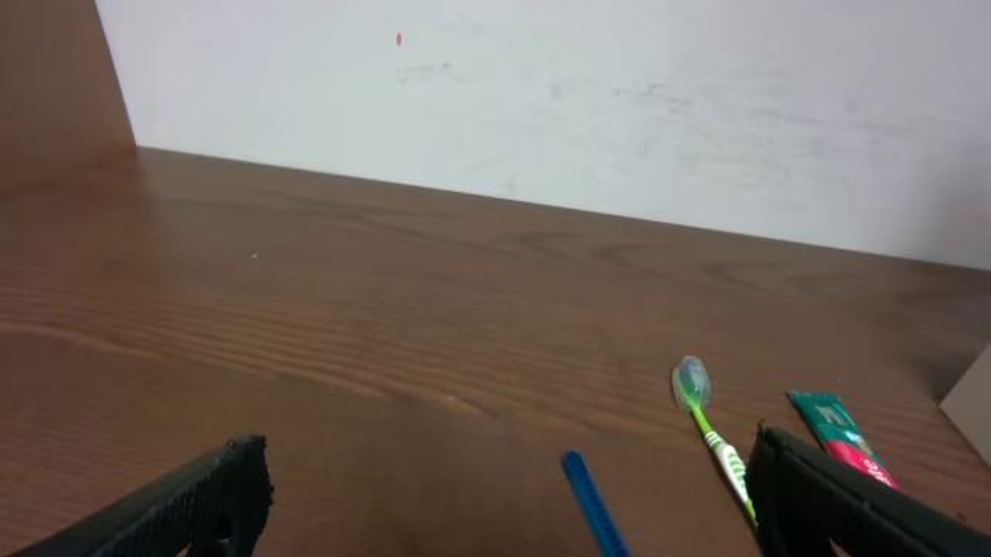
[INFO] sideways alignment to the toothpaste: 22.1cm to the right
[INFO] sideways alignment to the toothbrush located at column 689, row 378: 13.0cm to the right
[INFO] the toothpaste distance from lens: 34.1cm
